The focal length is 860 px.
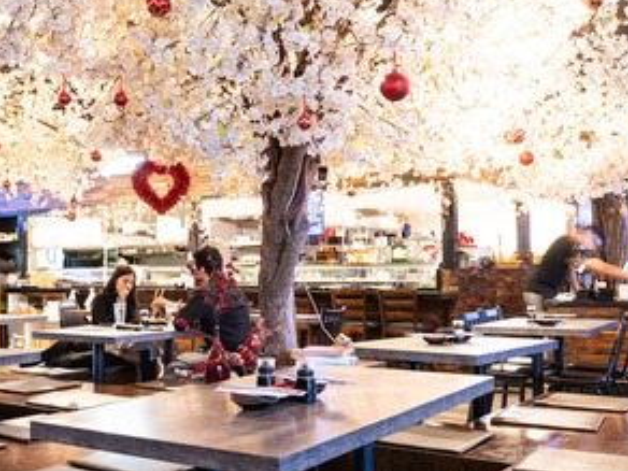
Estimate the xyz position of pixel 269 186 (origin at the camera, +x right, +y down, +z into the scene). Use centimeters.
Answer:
(-23, -24, 415)

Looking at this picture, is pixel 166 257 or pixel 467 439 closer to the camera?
pixel 467 439

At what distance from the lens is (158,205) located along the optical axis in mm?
4656

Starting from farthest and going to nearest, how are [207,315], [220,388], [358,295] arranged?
[358,295] > [207,315] > [220,388]

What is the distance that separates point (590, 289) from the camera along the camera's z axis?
30.6ft

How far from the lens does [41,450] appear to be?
3466mm

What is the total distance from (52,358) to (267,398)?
4883 mm

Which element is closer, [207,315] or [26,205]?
[207,315]

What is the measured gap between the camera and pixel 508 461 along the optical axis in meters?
3.46

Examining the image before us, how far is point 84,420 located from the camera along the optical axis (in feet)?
7.89

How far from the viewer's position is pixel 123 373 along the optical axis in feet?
22.8

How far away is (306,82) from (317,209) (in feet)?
26.0

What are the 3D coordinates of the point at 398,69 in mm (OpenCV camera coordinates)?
(349, -711, 3779)

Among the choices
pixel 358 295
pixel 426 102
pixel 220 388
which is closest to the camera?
pixel 220 388

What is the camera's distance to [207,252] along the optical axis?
483 cm

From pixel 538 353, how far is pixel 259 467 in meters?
4.22

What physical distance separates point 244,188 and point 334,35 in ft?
4.26

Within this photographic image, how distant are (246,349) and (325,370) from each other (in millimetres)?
362

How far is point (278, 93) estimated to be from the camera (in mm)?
3478

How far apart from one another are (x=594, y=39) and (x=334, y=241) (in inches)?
233

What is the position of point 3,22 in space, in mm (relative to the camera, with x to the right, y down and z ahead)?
(-1403, -959, 3726)

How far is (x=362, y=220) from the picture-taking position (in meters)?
12.2

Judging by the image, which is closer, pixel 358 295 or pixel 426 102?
pixel 426 102
